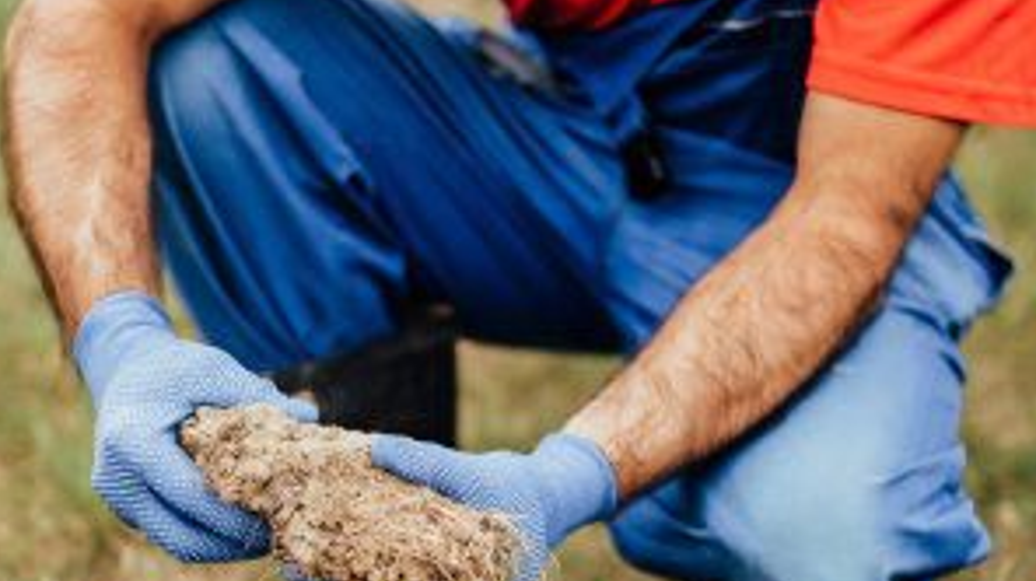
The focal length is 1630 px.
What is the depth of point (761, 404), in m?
1.174
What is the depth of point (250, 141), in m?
1.275
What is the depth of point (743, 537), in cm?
120.3
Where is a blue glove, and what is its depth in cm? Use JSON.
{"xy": [152, 425], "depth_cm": 98.7}
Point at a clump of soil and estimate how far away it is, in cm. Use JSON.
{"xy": [358, 519], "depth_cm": 91.1}
